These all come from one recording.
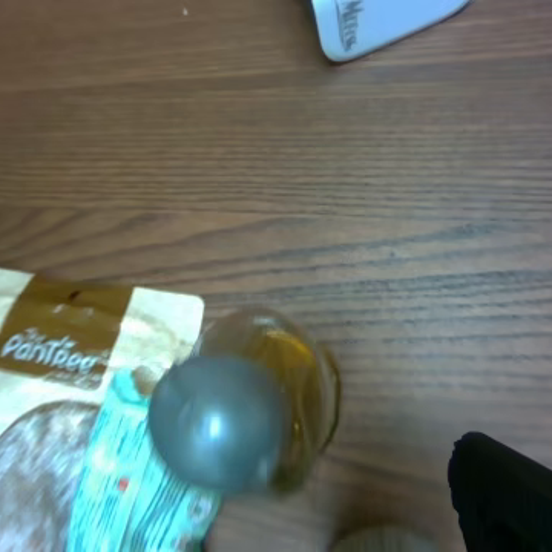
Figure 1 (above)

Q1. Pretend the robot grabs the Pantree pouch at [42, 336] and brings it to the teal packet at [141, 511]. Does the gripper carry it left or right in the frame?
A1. right

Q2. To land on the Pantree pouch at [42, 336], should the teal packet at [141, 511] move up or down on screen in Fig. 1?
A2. up

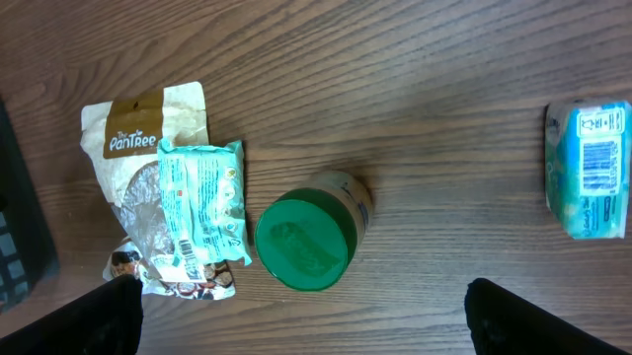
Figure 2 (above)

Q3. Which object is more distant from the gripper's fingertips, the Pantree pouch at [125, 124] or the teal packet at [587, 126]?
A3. Pantree pouch

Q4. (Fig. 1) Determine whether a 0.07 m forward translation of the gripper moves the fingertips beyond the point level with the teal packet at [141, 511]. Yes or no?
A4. no

